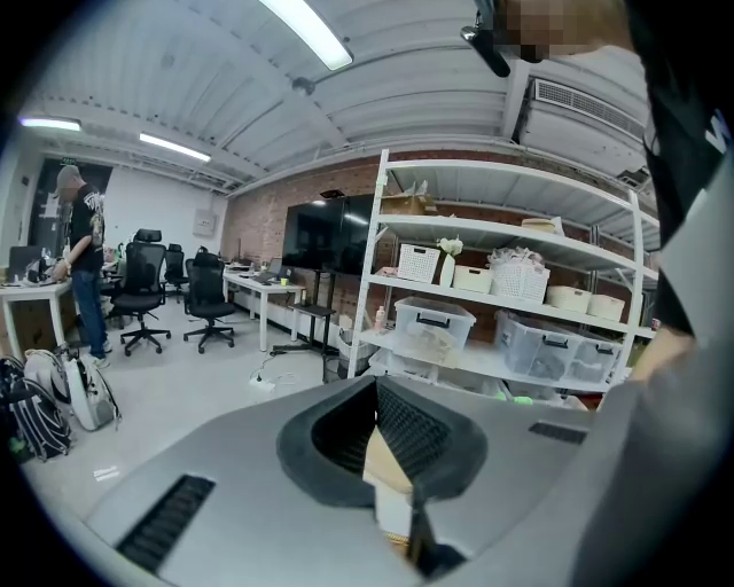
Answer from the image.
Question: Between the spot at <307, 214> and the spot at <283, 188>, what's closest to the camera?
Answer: The spot at <307, 214> is in front.

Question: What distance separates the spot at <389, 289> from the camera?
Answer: The camera is 1.73 m from the spot at <389, 289>.

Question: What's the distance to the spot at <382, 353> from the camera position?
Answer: Roughly 1.30 m.

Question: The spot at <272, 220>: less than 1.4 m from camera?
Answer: nope

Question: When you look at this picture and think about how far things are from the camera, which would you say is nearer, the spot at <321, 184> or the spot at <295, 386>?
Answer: The nearer one is the spot at <295, 386>.

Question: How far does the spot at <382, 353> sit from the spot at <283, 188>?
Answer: That's roughly 3.02 m.

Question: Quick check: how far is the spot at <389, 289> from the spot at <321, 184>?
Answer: About 1.81 m.

